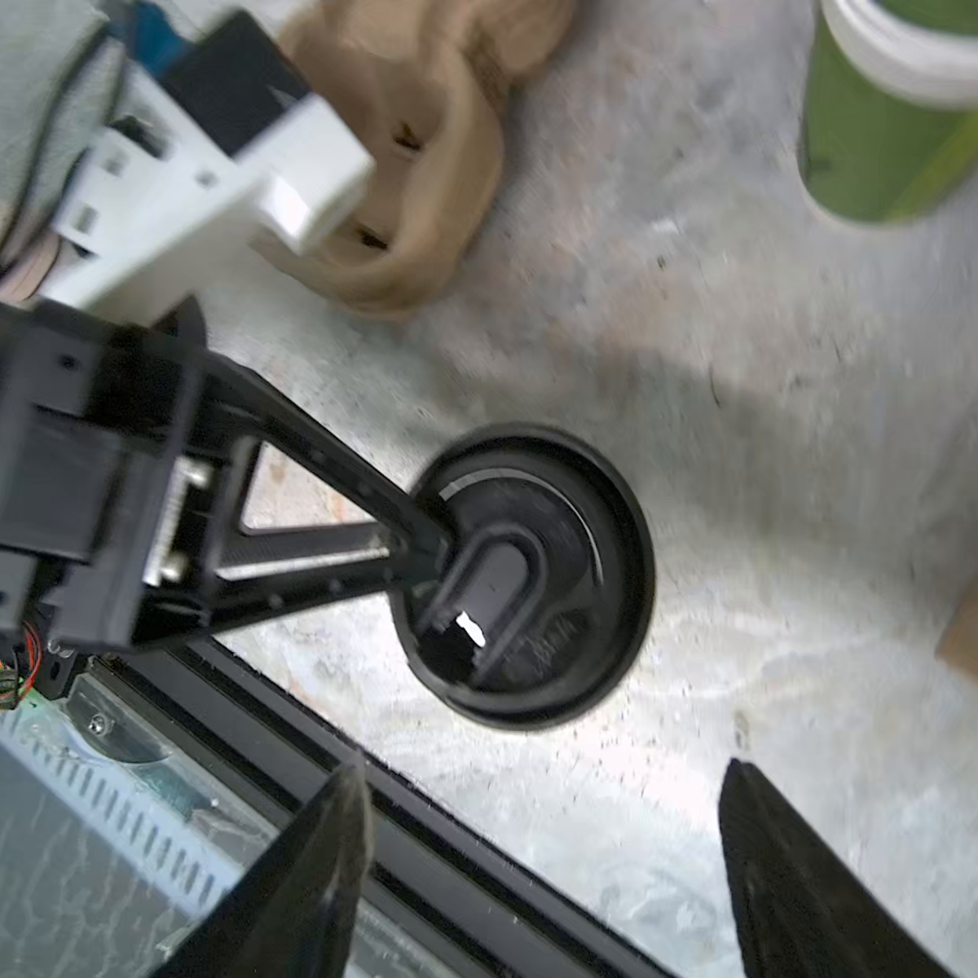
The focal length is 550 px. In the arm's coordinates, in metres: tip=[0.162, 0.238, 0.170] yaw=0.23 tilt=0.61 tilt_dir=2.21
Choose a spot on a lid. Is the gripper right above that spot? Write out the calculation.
Lid: pixel (583, 661)
Where the gripper would land: (598, 690)
Gap right in the image ≈ -0.004 m
Gap up in the image ≈ 0.008 m
Image right, in the arm's axes = (cos(yaw), sin(yaw)) = (cos(0.23), sin(0.23)) = (0.974, 0.228)
Image up, in the arm's axes = (-sin(yaw), cos(yaw)) = (-0.228, 0.974)
Move = gap right * image right + gap up * image up = -0.004 * (0.974, 0.228) + 0.008 * (-0.228, 0.974) = (-0.006, 0.007) m
New position = tip + move = (0.162, 0.238) + (-0.006, 0.007) = (0.156, 0.245) m
Distance to move = sqrt((-0.006)^2 + 0.007^2) = 0.009 m
Lined up (within 0.02 m)? 0.009 < 0.02, so yes
